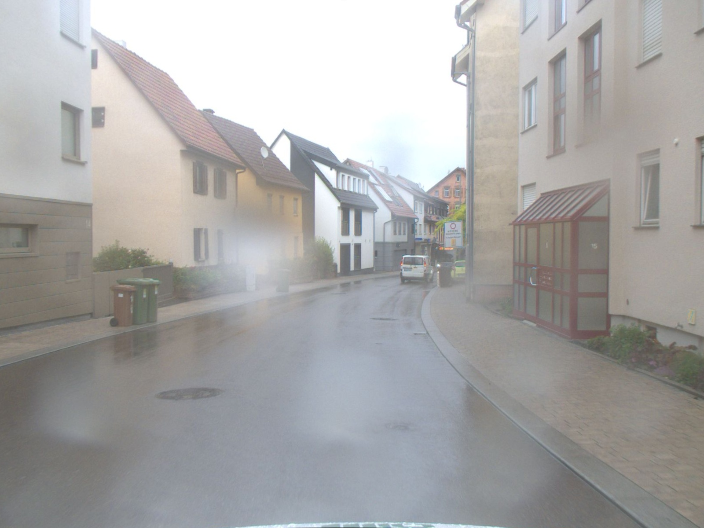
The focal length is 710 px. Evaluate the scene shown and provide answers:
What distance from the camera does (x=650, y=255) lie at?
1234 centimetres

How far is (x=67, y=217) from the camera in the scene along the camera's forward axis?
17.2 m

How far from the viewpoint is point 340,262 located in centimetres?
5682

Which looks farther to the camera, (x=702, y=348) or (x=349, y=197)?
(x=349, y=197)

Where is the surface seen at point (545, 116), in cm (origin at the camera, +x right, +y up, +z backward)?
(475, 345, -1748)

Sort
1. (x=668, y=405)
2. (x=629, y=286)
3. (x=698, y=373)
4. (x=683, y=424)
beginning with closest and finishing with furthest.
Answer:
1. (x=683, y=424)
2. (x=668, y=405)
3. (x=698, y=373)
4. (x=629, y=286)

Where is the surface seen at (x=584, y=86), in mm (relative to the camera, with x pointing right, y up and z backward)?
(4935, 3585, -15104)

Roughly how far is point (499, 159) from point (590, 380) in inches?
704

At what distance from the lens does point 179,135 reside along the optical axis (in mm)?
27664

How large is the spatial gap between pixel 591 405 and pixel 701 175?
4.82m

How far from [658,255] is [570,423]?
6.17 meters

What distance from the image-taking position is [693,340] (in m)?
10.9

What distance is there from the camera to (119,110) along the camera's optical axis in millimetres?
28147

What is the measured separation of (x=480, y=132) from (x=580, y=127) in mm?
11186

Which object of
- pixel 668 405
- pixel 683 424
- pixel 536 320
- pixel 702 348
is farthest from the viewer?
pixel 536 320

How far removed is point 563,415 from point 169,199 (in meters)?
23.1

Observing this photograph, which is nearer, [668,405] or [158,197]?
[668,405]

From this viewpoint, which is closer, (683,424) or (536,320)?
(683,424)

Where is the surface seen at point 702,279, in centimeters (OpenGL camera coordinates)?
(515, -21, -1053)

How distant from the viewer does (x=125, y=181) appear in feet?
92.3

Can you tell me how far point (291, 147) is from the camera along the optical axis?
57148 millimetres

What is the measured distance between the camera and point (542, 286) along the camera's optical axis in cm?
1556

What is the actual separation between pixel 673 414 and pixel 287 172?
41496 mm
